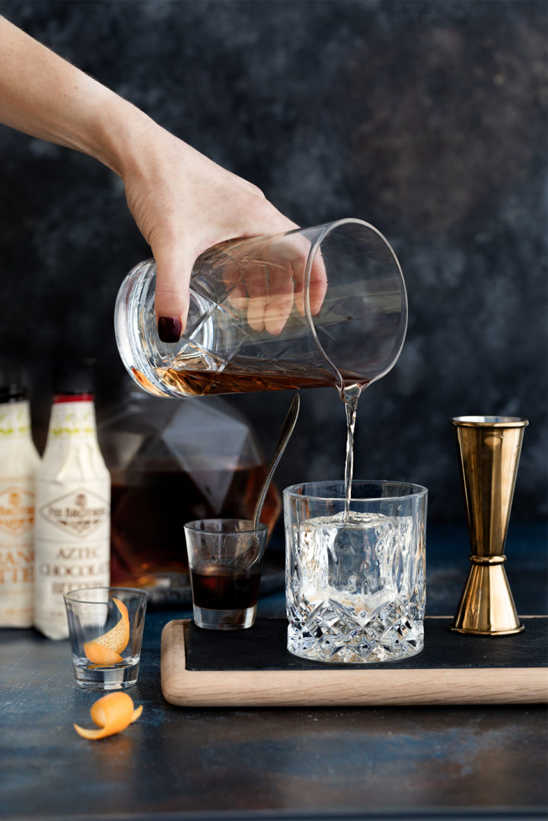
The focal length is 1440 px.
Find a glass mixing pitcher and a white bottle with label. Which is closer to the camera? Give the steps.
Glass mixing pitcher: pixel (272, 315), depth: about 74.4 cm
White bottle with label: pixel (71, 504), depth: about 84.2 cm
Depths: 74.4 < 84.2
Answer: glass mixing pitcher
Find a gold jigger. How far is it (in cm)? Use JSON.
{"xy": [488, 520], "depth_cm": 79.4}
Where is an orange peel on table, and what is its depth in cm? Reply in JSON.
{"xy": [110, 716], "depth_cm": 68.2}
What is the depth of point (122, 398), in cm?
99.1
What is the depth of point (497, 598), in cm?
79.2
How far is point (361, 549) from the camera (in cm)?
73.5
